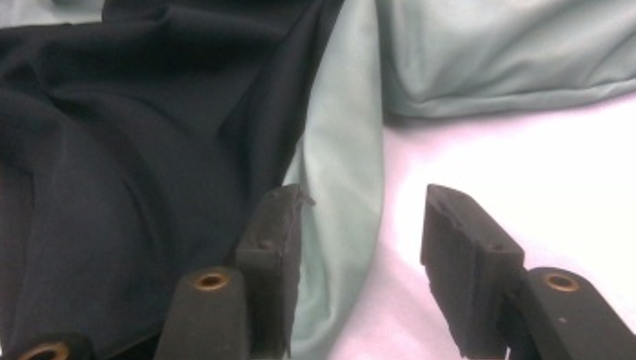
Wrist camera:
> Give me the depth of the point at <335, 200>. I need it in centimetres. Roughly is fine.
12
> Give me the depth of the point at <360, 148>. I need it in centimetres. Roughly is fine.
13
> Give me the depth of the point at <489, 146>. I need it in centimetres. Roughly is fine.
16
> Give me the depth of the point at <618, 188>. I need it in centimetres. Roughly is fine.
14
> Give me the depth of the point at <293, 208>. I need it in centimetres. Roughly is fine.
9
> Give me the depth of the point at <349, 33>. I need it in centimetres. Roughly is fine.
13
